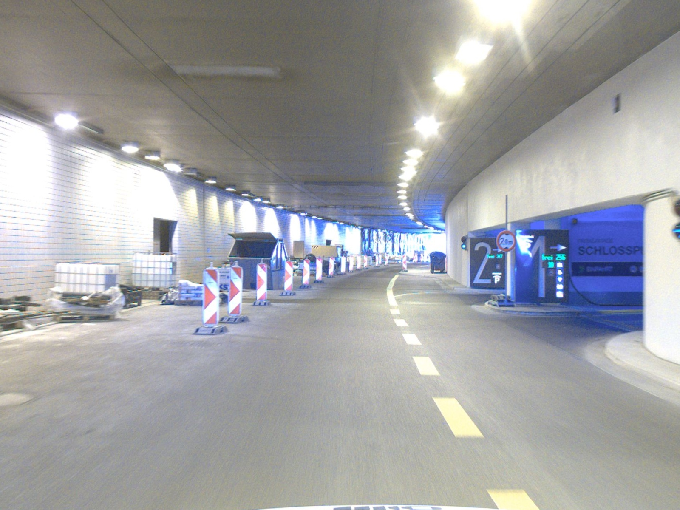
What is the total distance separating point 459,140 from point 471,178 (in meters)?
9.55

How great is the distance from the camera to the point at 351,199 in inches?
1578

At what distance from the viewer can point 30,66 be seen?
1183 cm

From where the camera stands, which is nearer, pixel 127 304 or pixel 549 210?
pixel 549 210

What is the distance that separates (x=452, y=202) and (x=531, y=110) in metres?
25.6

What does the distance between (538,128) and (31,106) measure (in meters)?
11.6

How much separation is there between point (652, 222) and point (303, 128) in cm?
895

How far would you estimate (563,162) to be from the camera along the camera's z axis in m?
14.6

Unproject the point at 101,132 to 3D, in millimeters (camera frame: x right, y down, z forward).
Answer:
(-6138, -3013, 17776)

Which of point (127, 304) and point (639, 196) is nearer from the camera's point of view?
point (639, 196)

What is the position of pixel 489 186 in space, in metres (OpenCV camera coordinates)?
(5.22, -2.27, 23.78)

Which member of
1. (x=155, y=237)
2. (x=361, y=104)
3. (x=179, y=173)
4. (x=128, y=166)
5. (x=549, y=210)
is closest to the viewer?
(x=361, y=104)

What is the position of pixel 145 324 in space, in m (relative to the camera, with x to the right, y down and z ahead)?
(-4.11, 1.39, 14.60)

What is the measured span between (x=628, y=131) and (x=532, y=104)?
3.04m

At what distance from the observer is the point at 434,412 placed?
22.2ft

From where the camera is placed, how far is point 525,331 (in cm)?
1387

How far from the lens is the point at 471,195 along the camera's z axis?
93.9 feet

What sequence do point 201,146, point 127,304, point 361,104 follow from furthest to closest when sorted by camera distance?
point 201,146, point 127,304, point 361,104

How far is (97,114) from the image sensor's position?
15743mm

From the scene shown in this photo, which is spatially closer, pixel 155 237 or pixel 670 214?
pixel 670 214

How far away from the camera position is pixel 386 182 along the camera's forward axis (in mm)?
29924

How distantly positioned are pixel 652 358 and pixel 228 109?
32.1 feet

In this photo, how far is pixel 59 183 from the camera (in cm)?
1690
